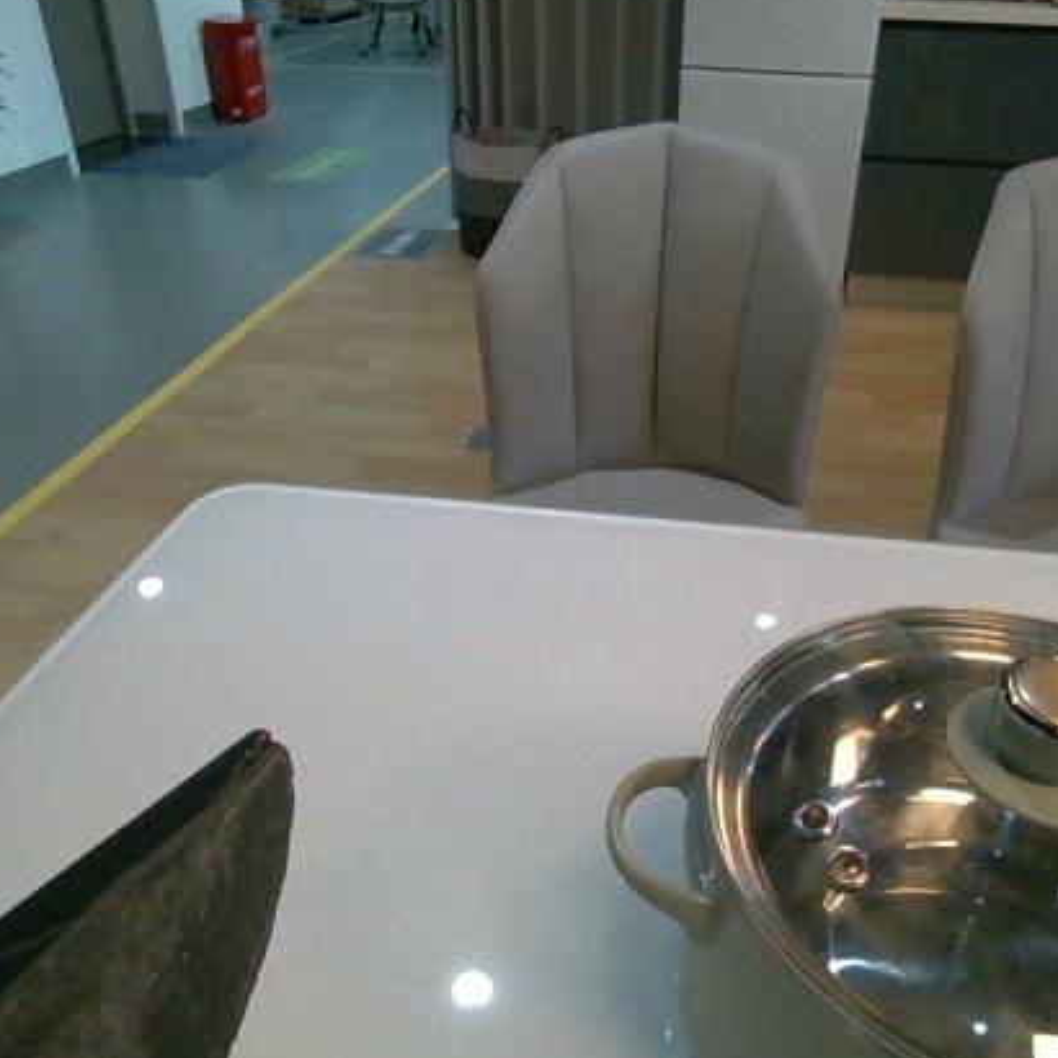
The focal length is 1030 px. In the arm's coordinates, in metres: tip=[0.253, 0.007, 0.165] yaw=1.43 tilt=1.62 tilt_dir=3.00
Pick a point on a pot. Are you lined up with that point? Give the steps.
Pot: pixel (798, 1056)
Going straight down, the gripper lands: below the picture
Error right in the picture ≈ 0.056 m
Error up in the picture ≈ 0.137 m
Picture right, in the arm's axes = (cos(yaw), sin(yaw)) = (cos(1.43), sin(1.43)) = (0.140, 0.990)
Picture up, in the arm's axes = (-sin(yaw), cos(yaw)) = (-0.990, 0.140)
Move = error right × picture right + error up × picture up = 0.056 × (0.140, 0.990) + 0.137 × (-0.990, 0.140) = (-0.128, 0.075) m
New position = tip + move = (0.253, 0.007) + (-0.128, 0.075) = (0.125, 0.082) m
Length of the move = √((-0.128)² + 0.075²) = 0.148 m
Lined up (within 0.02 m)? 0.148 ≥ 0.02, so no
